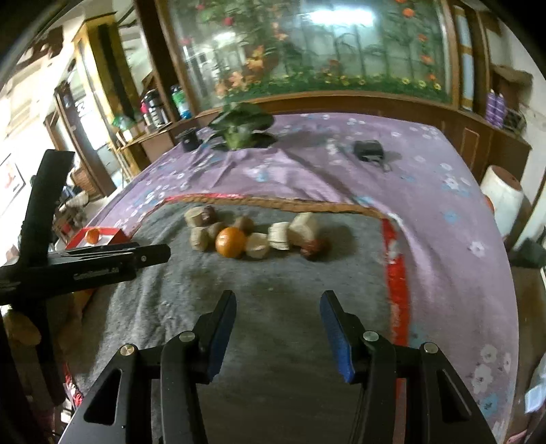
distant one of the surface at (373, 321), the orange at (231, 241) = orange at (231, 241)
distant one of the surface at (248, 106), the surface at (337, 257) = surface at (248, 106)
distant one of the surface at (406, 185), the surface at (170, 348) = surface at (406, 185)
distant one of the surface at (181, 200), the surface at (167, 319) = surface at (181, 200)
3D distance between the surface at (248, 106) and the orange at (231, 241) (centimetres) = 33.8
